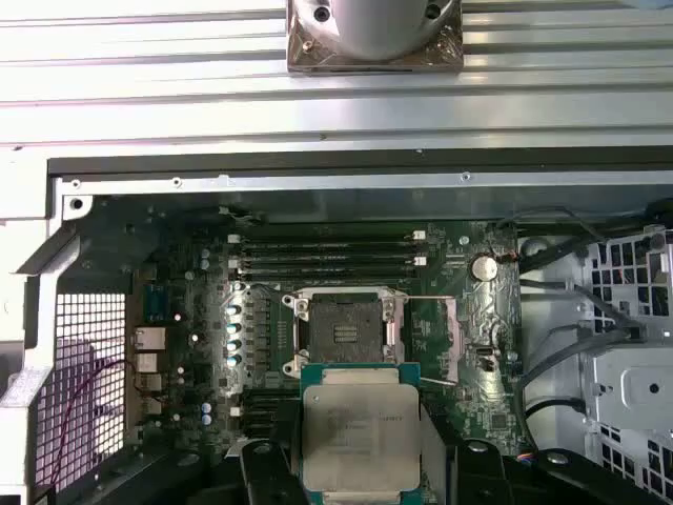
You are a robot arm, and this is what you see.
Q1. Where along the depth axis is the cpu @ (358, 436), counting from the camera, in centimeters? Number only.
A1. 15.5

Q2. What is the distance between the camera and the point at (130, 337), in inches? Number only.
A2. 12.3

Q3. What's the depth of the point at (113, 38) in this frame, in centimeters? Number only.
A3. 37.9

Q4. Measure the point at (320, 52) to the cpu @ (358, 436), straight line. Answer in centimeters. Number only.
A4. 33.3

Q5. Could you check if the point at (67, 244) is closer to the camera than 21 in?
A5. Yep.

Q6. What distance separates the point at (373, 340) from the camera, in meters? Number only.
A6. 0.335

